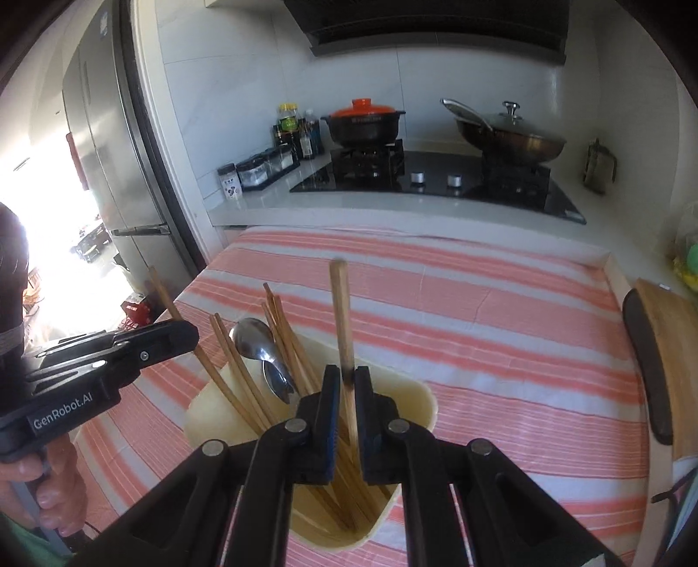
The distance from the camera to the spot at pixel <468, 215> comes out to 457 millimetres.
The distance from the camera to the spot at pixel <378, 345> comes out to 343 millimetres.
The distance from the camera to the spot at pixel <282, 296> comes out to 439 millimetres.
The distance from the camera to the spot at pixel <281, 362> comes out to 209 millimetres.
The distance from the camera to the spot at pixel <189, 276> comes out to 882 millimetres.
